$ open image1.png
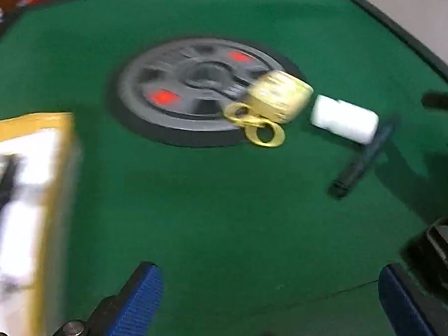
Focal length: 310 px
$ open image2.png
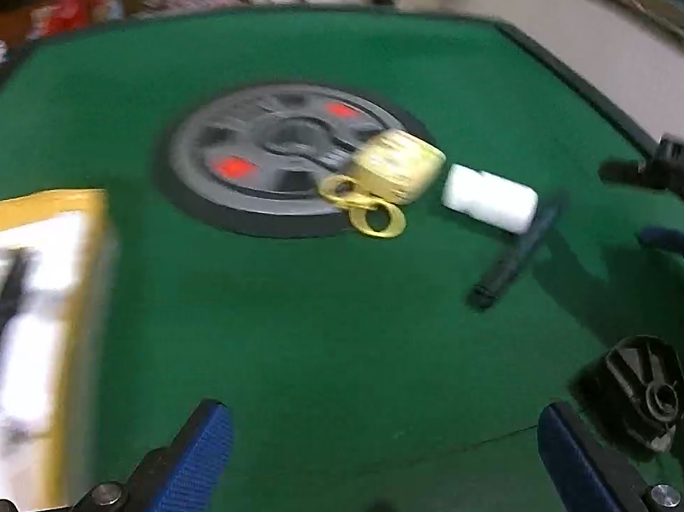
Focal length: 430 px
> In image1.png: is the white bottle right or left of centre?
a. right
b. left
a
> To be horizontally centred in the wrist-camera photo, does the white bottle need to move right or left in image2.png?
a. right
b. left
b
